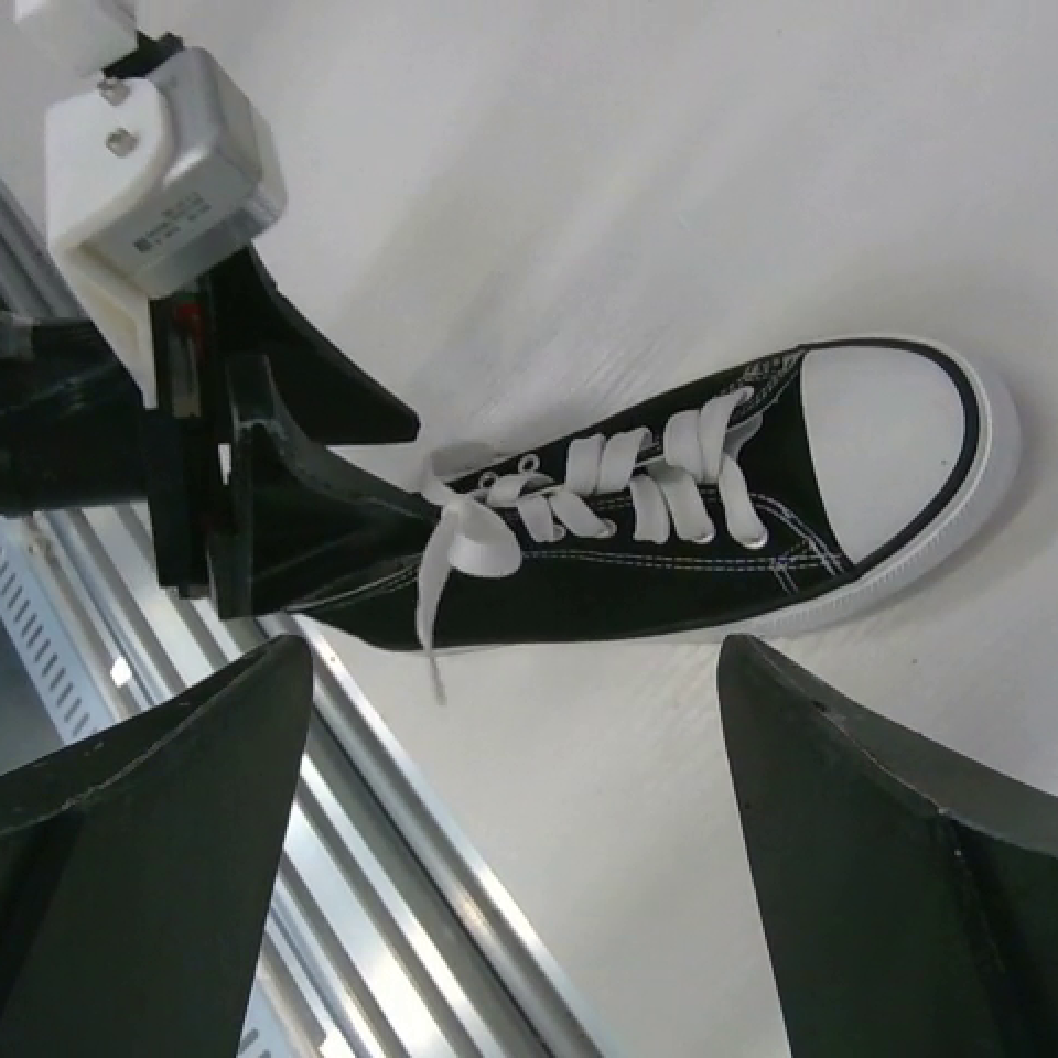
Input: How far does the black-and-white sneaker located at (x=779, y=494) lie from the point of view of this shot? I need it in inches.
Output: 10.3
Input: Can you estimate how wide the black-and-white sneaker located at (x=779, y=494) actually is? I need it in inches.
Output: 3.2
